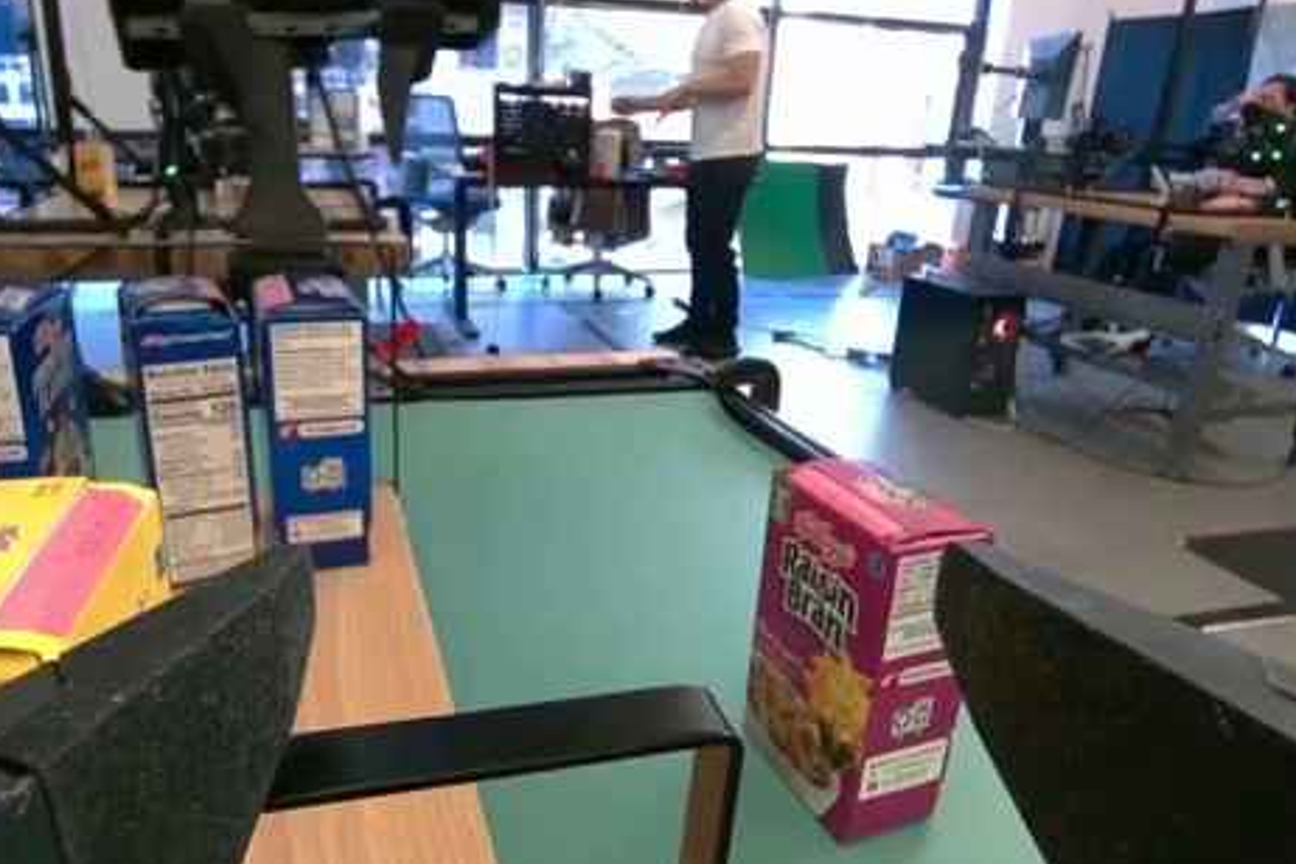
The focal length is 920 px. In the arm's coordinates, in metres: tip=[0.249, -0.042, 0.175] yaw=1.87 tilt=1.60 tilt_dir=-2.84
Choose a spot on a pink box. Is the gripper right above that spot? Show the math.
Pink box: pixel (851, 677)
Spot straight below the gripper: (639, 702)
Offset right in the picture ≈ 0.095 m
Offset up in the picture ≈ 0.176 m
Picture right, in the arm's axes = (cos(yaw), sin(yaw)) = (cos(1.87), sin(1.87)) = (-0.295, 0.956)
Picture up, in the arm's axes = (-sin(yaw), cos(yaw)) = (-0.956, -0.295)
Move = offset right × picture right + offset up × picture up = 0.095 × (-0.295, 0.956) + 0.176 × (-0.956, -0.295) = (-0.196, 0.039) m
New position = tip + move = (0.249, -0.042) + (-0.196, 0.039) = (0.053, -0.003) m
Length of the move = √((-0.196)² + 0.039²) = 0.200 m
Lined up (within 0.02 m)? 0.200 ≥ 0.02, so no
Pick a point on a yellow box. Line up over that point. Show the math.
Yellow box: pixel (35, 568)
Spot straight below the gripper: (639, 702)
Offset right in the picture ≈ -0.099 m
Offset up in the picture ≈ 0.041 m
Picture right, in the arm's axes = (cos(yaw), sin(yaw)) = (cos(1.87), sin(1.87)) = (-0.295, 0.956)
Picture up, in the arm's axes = (-sin(yaw), cos(yaw)) = (-0.956, -0.295)
Move = offset right × picture right + offset up × picture up = -0.099 × (-0.295, 0.956) + 0.041 × (-0.956, -0.295) = (-0.010, -0.107) m
New position = tip + move = (0.249, -0.042) + (-0.010, -0.107) = (0.239, -0.149) m
Length of the move = √((-0.010)² + (-0.107)²) = 0.107 m
Already lined up (within 0.02 m)? 0.107 ≥ 0.02, so no
